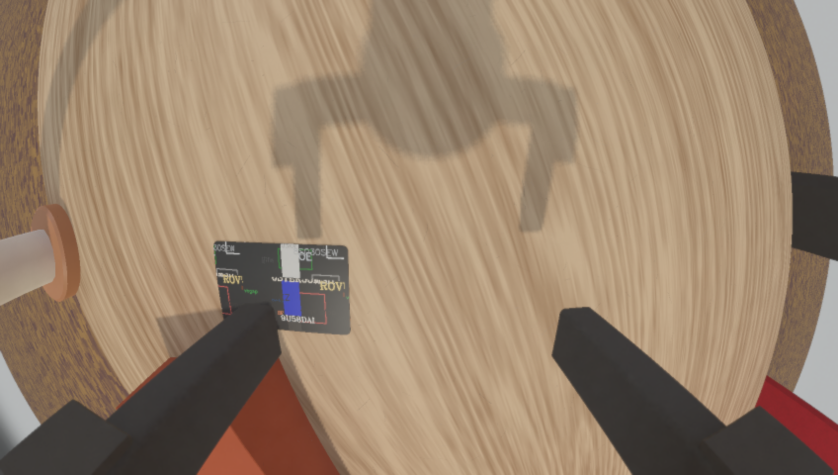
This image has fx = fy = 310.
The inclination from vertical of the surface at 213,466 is 90°.
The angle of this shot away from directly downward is 11°.
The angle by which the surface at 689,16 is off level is 0°.
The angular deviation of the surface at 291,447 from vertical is 0°.
